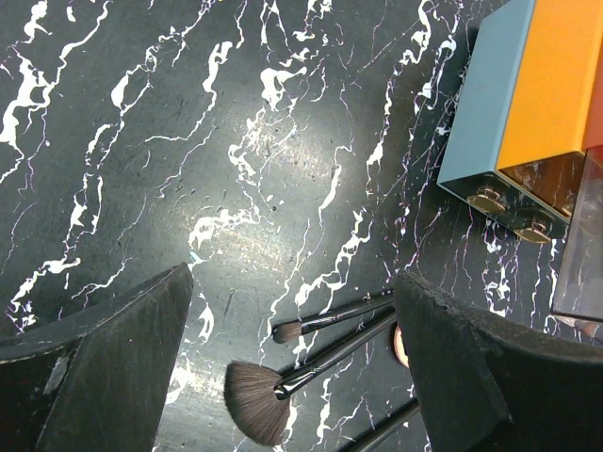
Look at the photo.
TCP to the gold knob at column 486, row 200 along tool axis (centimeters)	18.7
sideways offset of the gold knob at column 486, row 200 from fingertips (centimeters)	right by 19.9
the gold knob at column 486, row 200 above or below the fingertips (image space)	above
